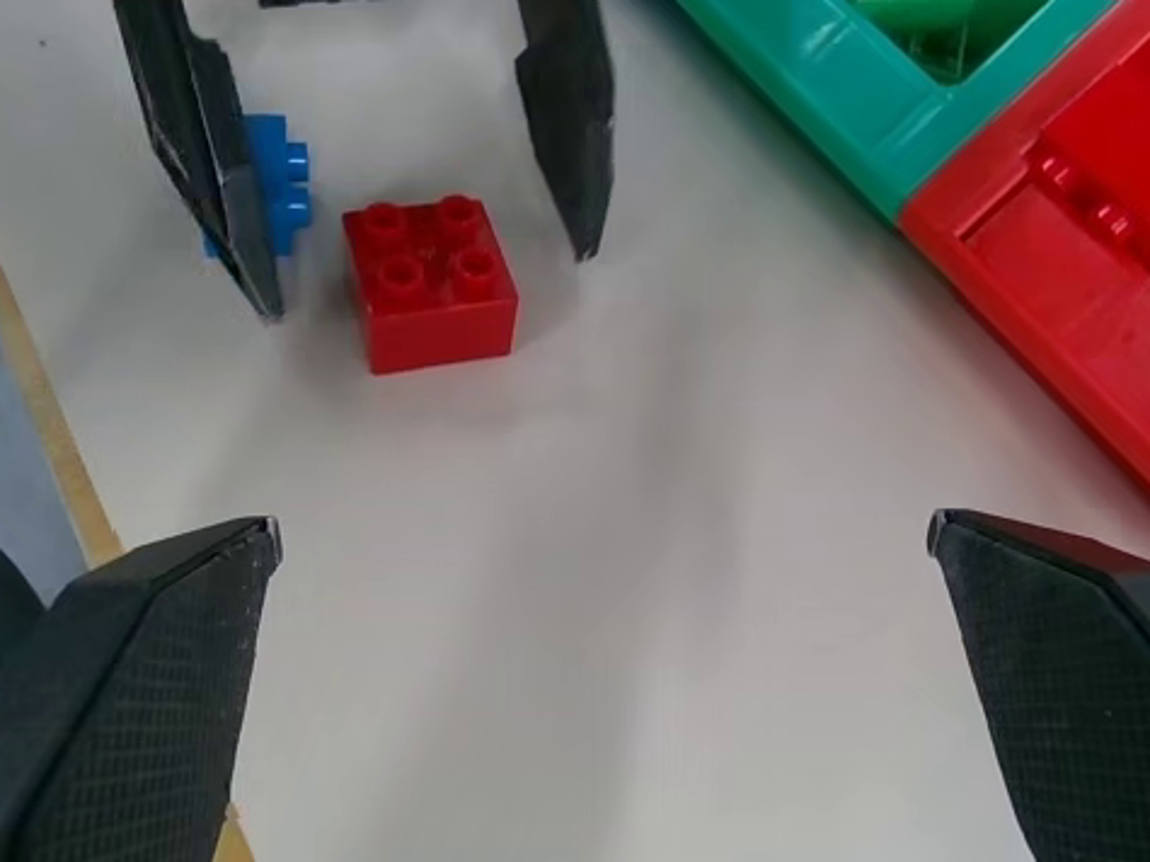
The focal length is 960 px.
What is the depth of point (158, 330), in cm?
20.0
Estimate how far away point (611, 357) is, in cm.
21.6
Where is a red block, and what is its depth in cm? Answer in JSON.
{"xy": [437, 289], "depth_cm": 19.7}
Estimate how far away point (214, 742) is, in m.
0.083
